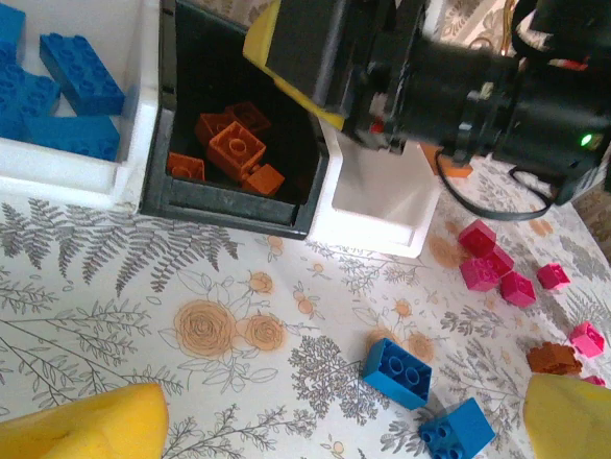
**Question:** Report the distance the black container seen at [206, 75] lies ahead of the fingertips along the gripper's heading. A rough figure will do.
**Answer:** 33 centimeters.

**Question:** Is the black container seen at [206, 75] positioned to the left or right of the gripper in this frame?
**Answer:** Left.

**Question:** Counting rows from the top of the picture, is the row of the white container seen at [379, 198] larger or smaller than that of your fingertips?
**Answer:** Smaller.

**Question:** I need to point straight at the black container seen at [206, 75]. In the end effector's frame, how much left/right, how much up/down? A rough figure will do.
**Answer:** Left: 12 centimeters, up: 6 centimeters.

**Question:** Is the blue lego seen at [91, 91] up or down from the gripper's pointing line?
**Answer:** Up.

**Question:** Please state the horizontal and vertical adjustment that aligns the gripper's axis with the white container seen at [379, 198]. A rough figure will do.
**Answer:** Right: 4 centimeters, down: 6 centimeters.

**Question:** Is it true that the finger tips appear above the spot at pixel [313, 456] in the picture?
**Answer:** Yes.

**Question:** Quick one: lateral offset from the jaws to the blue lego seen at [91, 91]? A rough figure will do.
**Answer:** Left: 18 centimeters.

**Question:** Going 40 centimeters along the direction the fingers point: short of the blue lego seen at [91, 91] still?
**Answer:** No.

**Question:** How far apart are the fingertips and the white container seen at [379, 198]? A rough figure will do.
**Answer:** 34 centimeters.

